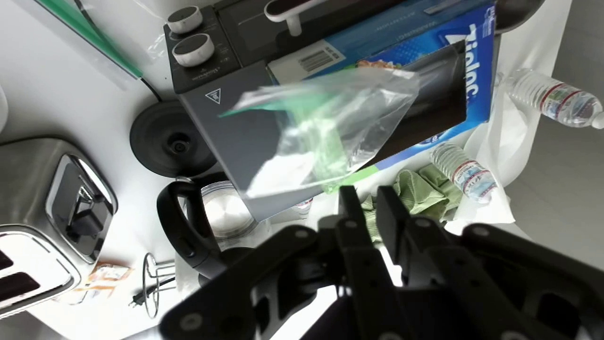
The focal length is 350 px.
the black oven @ (231, 128) depth (from camera) = 0.374 m
farther object (the kettle @ (188, 236) | the box @ (479, 80)) = the kettle
measured depth of point (422, 209) = 0.771 m
point (136, 60) ↔ the black oven @ (231, 128) distance = 0.227 m
